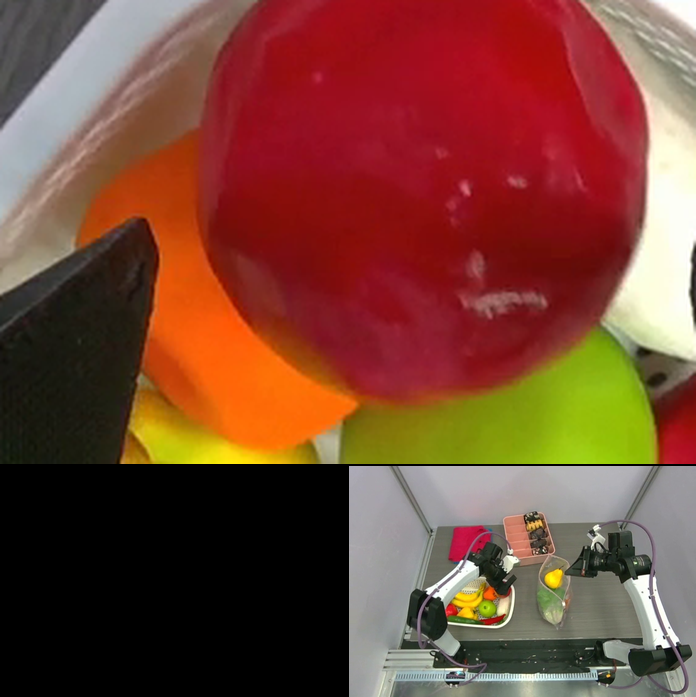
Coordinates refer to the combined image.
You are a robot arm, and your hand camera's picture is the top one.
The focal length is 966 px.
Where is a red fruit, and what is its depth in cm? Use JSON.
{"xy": [409, 165], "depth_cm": 13.4}
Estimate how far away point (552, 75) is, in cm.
14.3
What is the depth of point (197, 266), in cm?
19.0
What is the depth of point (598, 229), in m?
0.14
